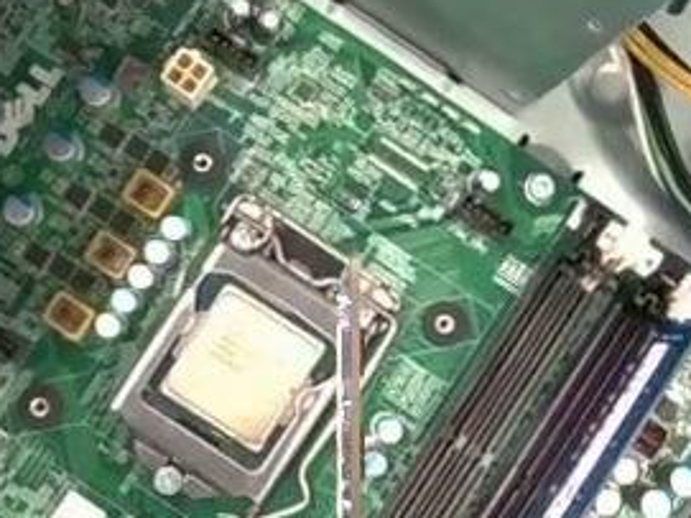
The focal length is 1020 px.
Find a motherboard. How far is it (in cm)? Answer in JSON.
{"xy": [1, 432], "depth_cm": 25.8}
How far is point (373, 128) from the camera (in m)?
0.264
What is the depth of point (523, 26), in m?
0.219
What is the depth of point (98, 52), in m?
0.261
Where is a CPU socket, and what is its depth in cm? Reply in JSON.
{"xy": [233, 384], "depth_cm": 25.5}
